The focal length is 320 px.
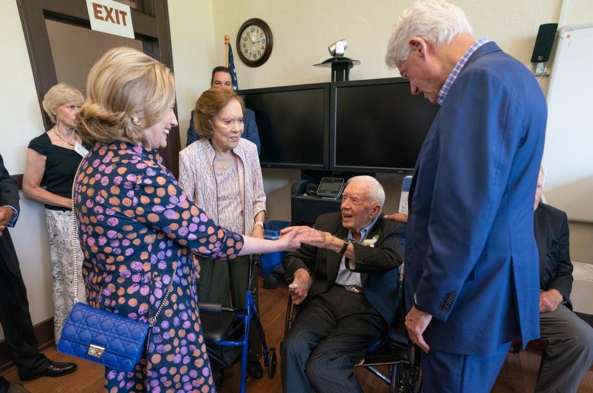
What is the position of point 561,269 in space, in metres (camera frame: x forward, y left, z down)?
(1.81, -1.51, 0.41)

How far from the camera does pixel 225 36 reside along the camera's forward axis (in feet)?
10.4

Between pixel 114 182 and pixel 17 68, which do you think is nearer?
pixel 114 182

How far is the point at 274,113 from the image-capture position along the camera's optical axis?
3.04 m

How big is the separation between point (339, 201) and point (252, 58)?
1.89 m

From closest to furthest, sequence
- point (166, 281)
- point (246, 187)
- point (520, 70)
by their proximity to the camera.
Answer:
1. point (520, 70)
2. point (166, 281)
3. point (246, 187)

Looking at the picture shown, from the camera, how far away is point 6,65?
200 cm

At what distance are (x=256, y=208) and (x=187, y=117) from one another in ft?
6.56

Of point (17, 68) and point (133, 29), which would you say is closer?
point (17, 68)

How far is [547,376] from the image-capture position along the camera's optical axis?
5.31 ft

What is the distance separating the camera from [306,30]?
3.08 m

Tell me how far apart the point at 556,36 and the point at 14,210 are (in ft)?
11.9

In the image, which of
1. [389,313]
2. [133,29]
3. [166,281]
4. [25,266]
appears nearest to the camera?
[166,281]

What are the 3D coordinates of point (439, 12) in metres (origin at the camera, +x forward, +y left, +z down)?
(0.90, -0.41, -0.52)

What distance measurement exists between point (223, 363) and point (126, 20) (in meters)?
2.76

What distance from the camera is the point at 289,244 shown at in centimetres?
139

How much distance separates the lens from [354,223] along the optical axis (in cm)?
169

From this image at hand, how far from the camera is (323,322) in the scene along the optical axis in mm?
1597

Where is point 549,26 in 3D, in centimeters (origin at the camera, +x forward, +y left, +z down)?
(219, -175, -117)

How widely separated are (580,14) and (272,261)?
3.06m

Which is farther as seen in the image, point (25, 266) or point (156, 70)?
point (25, 266)

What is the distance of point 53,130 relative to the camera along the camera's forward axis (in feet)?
6.84

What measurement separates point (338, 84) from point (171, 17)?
1789mm
